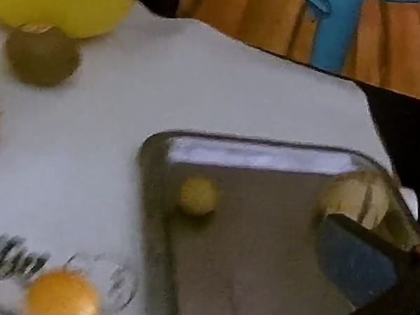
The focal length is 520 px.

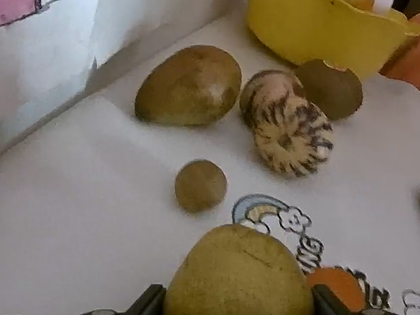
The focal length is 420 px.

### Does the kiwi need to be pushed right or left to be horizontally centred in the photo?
left

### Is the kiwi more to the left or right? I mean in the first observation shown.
left

